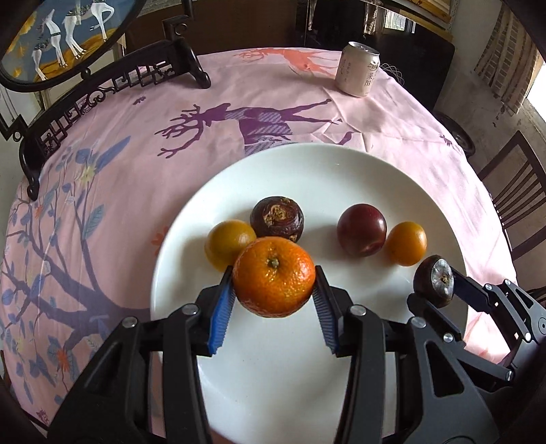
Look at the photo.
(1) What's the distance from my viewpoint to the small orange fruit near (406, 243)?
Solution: It's about 13.7 centimeters away.
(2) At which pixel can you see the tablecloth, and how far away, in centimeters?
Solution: (143, 143), 21.1 centimeters
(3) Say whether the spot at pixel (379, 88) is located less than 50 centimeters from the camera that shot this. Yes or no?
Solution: Yes
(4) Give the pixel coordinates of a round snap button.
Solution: I don't see the round snap button anywhere in the frame.
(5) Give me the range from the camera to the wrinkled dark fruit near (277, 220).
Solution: Close to 14.7 centimeters.
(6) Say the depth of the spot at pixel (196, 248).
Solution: The camera is 14.1 centimeters from the spot at pixel (196, 248).
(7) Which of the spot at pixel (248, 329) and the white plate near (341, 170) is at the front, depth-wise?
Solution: the spot at pixel (248, 329)
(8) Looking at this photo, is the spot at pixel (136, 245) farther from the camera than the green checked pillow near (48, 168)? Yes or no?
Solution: This photo doesn't show any green checked pillow.
